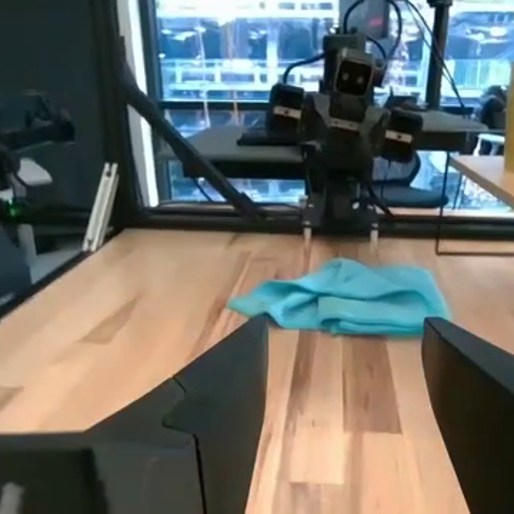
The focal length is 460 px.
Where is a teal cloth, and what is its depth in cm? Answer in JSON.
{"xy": [353, 299], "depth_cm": 51.0}
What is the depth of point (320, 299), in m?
0.510
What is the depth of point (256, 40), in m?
3.494
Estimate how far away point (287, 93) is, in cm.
56.7
